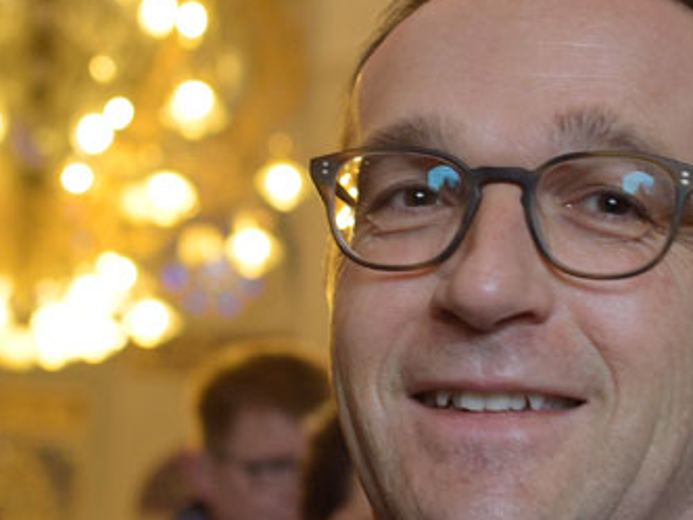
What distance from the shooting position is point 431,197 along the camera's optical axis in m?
1.08

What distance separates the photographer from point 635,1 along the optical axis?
1.10 meters

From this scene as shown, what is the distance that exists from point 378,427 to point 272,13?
23.9 feet

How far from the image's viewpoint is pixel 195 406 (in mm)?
2702

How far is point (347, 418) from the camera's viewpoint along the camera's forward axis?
1074 millimetres

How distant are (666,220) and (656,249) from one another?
24 mm

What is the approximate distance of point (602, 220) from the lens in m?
1.02

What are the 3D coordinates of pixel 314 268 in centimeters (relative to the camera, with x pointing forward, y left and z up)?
(1223, 24, -7)

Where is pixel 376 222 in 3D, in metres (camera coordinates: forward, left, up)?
(1.11, -0.02, 0.03)

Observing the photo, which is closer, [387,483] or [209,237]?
[387,483]

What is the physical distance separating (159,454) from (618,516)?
13594 mm

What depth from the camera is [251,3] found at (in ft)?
26.5

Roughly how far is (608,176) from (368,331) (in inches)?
7.9

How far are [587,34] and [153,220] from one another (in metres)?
5.72

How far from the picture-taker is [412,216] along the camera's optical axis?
108 centimetres

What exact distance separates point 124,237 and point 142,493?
795cm

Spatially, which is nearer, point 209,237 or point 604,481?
point 604,481

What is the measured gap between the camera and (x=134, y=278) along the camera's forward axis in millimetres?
6810

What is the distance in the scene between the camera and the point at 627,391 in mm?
988

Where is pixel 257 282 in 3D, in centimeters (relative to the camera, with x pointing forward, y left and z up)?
(1372, 77, -22)
